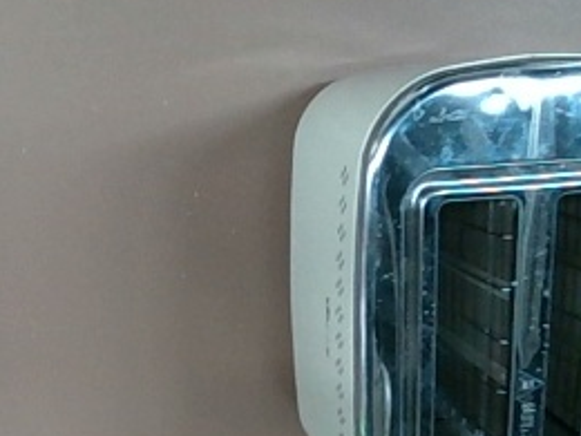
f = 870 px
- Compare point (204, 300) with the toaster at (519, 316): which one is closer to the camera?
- the toaster at (519, 316)
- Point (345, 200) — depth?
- about 40.9cm
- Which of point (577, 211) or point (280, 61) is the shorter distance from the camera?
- point (577, 211)
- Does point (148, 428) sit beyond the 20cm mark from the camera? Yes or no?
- yes
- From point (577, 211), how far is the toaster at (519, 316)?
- about 6.8cm
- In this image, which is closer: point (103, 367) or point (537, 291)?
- point (537, 291)
